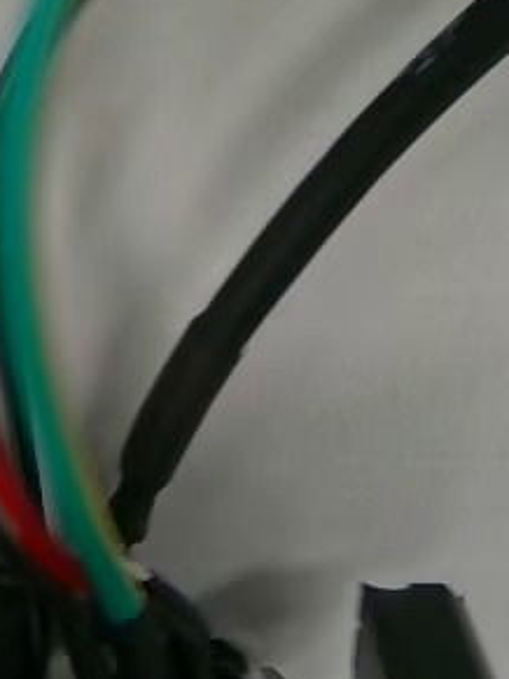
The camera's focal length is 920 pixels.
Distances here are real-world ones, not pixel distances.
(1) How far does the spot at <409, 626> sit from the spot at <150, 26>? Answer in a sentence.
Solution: The 3D distance between the spot at <150, 26> and the spot at <409, 626> comes to 6.0 centimeters.
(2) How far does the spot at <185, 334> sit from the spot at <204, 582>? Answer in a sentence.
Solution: The 3D distance between the spot at <204, 582> and the spot at <185, 334> comes to 3.0 centimeters.
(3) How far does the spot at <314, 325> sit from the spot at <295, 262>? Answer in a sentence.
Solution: The 3D distance between the spot at <295, 262> and the spot at <314, 325> comes to 0.7 centimeters.
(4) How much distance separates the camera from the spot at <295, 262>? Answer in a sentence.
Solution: From the viewpoint of this photo, the spot at <295, 262> is 8.4 centimeters away.
